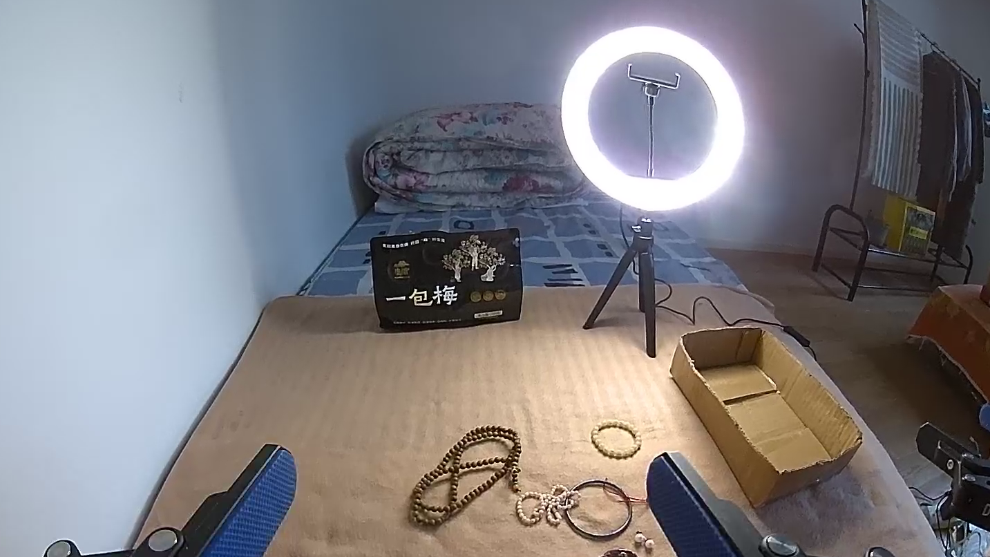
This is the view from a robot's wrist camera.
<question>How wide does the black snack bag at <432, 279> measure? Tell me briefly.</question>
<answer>Close to 151 mm.</answer>
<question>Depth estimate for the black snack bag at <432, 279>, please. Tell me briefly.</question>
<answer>Close to 660 mm.</answer>
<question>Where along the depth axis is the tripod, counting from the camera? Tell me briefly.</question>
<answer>589 mm or so.</answer>
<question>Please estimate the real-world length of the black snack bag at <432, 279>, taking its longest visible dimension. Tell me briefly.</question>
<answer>Roughly 234 mm at its longest.</answer>
